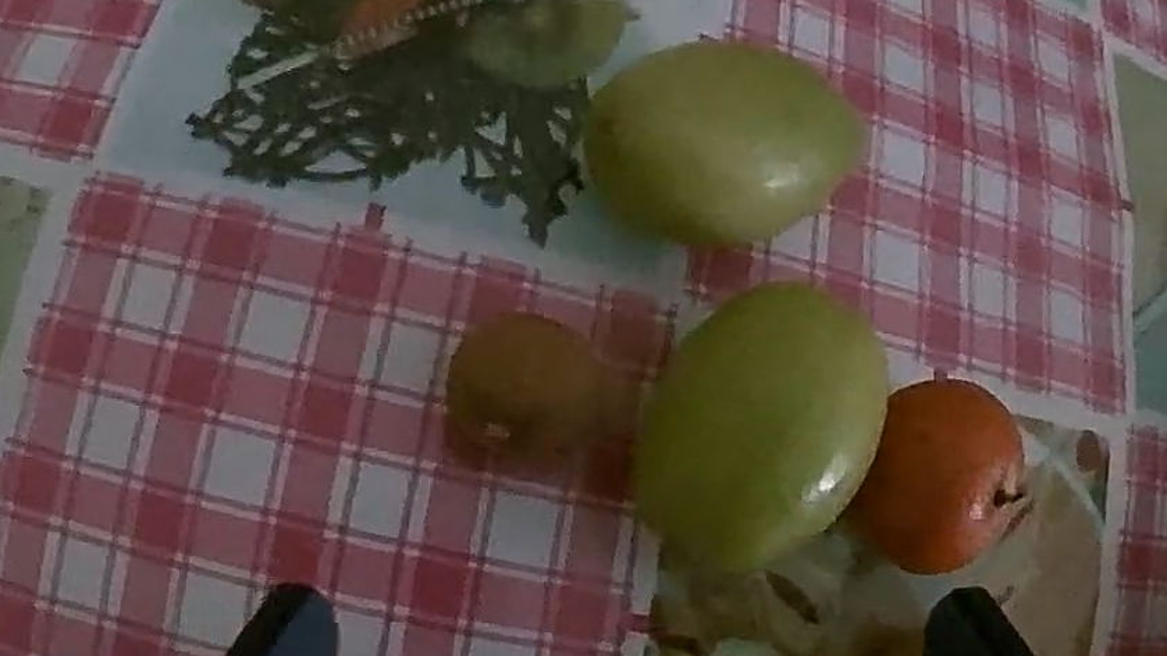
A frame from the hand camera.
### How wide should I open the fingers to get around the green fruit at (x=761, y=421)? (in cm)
3.8

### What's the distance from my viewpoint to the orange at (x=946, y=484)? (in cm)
14.4

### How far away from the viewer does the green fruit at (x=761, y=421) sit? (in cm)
13.2

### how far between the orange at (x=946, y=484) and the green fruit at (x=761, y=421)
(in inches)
1.6

